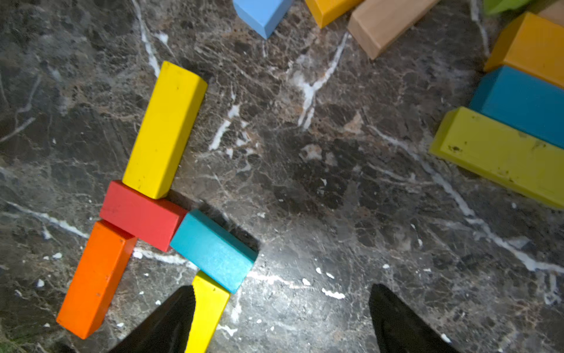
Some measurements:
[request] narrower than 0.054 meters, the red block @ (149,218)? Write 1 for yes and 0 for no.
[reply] 1
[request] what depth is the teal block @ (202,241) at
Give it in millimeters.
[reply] around 145 millimeters
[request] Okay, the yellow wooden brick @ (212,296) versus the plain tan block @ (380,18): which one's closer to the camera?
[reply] the plain tan block
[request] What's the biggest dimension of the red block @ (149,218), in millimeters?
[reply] around 61 millimeters
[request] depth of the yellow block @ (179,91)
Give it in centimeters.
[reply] around 14.1 centimeters
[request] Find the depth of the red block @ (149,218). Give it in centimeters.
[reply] around 14.9 centimeters
